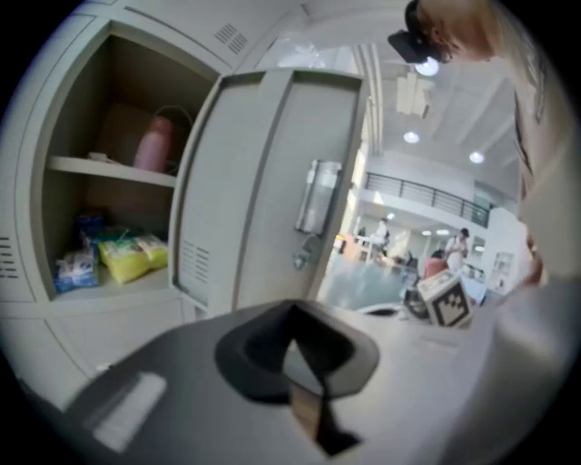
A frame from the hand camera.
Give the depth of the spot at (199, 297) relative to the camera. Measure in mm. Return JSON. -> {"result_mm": 201}
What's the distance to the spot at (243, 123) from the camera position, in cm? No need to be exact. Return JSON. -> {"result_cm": 15}
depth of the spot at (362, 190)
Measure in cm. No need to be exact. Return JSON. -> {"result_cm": 495}
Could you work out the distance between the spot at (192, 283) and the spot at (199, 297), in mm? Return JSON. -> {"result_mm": 28}
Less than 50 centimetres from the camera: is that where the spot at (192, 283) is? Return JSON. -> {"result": true}
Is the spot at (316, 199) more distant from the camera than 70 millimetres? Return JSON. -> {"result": true}
